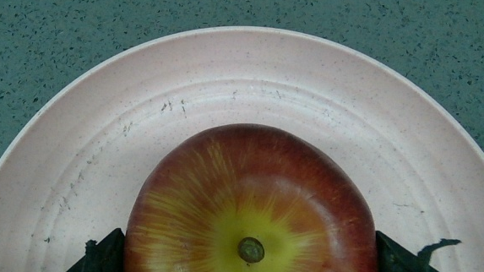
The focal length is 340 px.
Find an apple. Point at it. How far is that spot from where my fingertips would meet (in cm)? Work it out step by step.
Where the fingertips would meet: at (247, 243), depth ≈ 10.2 cm
Apple: at (250, 252), depth ≈ 8.1 cm
Forward = object depth - fingertip depth = 8.1 - 10.2 = -2.1 cm
Right of the fingertips ≈ -0.1 cm
Down from the fingertips ≈ -0.2 cm
Distance = sqrt(forward^2 + right^2 + down^2) = sqrt((-2.1)^2 + (-0.1)^2 + (-0.2)^2) = 2.1 cm
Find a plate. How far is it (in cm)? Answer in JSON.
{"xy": [62, 186], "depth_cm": 15.2}
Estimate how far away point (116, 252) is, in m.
0.087
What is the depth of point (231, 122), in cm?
16.9
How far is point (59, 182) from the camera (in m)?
0.151
